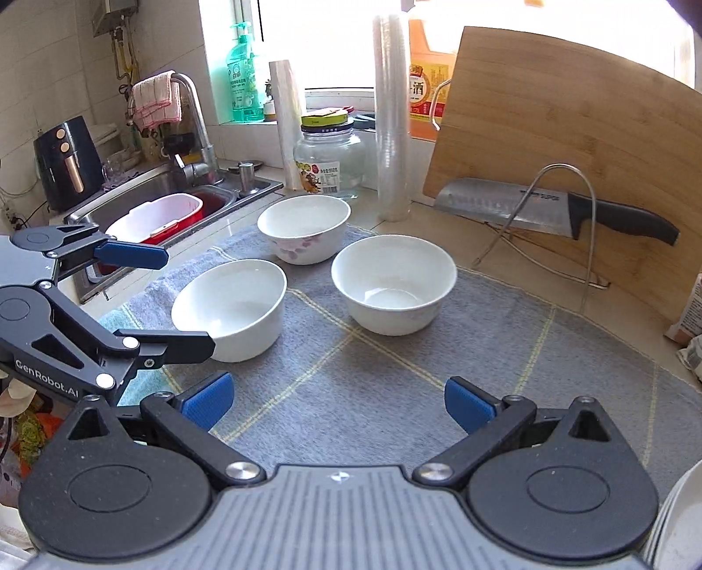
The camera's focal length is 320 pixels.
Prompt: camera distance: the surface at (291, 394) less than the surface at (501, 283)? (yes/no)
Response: Yes

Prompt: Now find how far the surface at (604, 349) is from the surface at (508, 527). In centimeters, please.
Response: 32.9 centimeters

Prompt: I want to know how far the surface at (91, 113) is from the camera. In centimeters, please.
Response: 112.0 centimeters

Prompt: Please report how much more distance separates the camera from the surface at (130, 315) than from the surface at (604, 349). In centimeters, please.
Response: 9.5 centimeters

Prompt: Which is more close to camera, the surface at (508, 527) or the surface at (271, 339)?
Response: The surface at (508, 527)

